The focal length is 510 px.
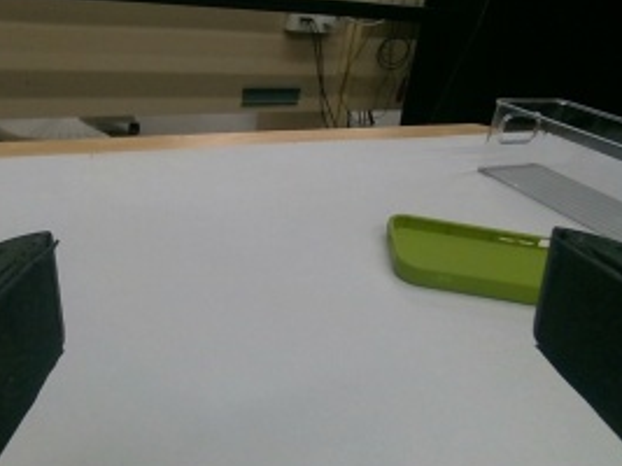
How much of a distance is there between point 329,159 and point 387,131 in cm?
17.6

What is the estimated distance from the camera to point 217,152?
18.72 inches

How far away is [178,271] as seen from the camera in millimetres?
295

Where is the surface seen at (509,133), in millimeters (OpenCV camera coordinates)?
(187, -95, 509)

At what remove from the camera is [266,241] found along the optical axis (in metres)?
0.34

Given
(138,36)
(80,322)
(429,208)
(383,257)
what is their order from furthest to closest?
(138,36) → (429,208) → (383,257) → (80,322)

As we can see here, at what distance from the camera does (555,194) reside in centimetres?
48.2

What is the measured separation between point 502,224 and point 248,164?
22.0 cm

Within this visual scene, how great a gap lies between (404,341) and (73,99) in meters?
1.37

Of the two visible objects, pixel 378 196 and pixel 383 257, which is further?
pixel 378 196

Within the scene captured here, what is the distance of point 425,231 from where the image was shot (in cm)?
39.0

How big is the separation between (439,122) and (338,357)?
1466mm

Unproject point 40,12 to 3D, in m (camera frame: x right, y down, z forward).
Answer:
(-0.694, -0.568, 1.205)

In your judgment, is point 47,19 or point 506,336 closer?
point 506,336

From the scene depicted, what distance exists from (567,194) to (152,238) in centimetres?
36.4

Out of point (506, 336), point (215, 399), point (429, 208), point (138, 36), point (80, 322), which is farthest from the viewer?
point (138, 36)

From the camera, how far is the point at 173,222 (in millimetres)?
346

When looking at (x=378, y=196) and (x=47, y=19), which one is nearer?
(x=378, y=196)

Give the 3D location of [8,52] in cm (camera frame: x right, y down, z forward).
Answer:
(-78.7, -47.1, 121.1)

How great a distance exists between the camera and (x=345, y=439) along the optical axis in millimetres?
213

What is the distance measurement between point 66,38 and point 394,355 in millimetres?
1354

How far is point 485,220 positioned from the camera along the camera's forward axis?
43.5 centimetres

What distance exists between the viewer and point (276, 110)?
1.71m
